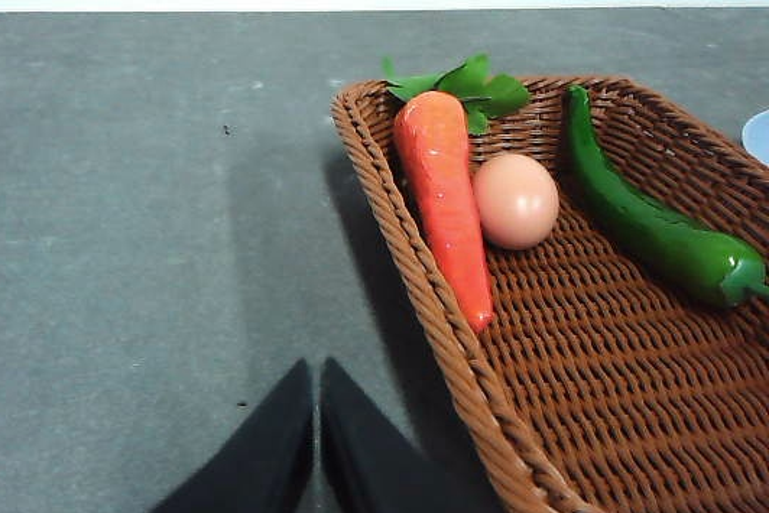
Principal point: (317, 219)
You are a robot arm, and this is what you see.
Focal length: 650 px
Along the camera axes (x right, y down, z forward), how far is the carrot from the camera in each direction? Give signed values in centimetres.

[5.8, -4.8, 33.7]

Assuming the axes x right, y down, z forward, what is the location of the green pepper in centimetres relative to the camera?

[17.0, 2.0, 28.4]

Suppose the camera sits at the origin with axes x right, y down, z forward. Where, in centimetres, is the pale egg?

[9.7, -1.1, 31.9]

